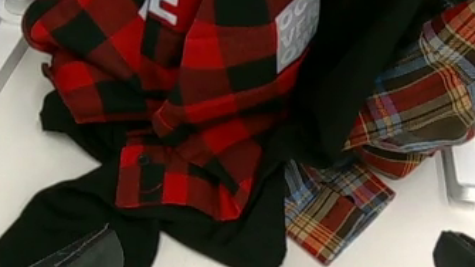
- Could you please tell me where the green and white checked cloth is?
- The checked cloth is red and black.
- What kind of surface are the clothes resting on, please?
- They are resting on a plain white surface.
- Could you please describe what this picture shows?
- Crumpled plaid and black garments lie in a pile on a white surface, with dark gripper tips visible at the lower corners.
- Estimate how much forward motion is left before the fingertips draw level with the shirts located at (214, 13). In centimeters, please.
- 23.0cm
